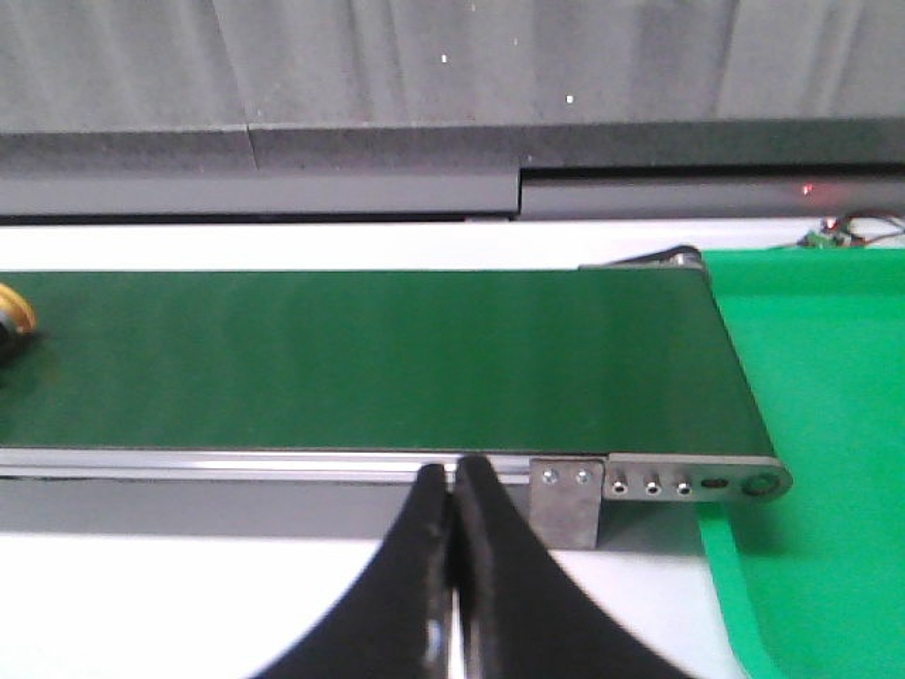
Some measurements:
The lateral move that lines the hand up with the green tray near (809, 565) is 171 millimeters to the right.
The forward offset of the green tray near (809, 565) from the gripper's fingertips along the tool axis is 181 millimeters.
